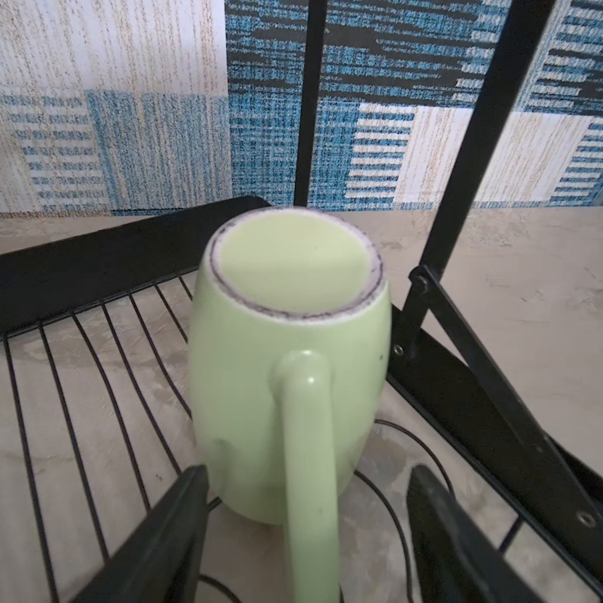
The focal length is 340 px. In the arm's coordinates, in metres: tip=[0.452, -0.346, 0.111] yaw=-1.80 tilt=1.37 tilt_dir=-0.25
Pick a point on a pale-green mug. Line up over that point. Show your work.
Pale-green mug: pixel (290, 364)
Going straight down, the gripper lands at: (309, 483)
Error right in the picture ≈ -0.009 m
Error up in the picture ≈ 0.014 m
Picture right, in the arm's axes = (cos(yaw), sin(yaw)) = (cos(-1.80), sin(-1.80)) = (-0.227, -0.974)
Picture up, in the arm's axes = (-sin(yaw), cos(yaw)) = (0.974, -0.227)
Move = error right * picture right + error up * picture up = -0.009 * (-0.227, -0.974) + 0.014 * (0.974, -0.227) = (0.016, 0.006) m
New position = tip + move = (0.452, -0.346) + (0.016, 0.006) = (0.468, -0.340) m
Length of the move = sqrt(0.016^2 + 0.006^2) = 0.017 m
Lined up to begin with (within 0.02 m)? 0.017 < 0.02, so yes
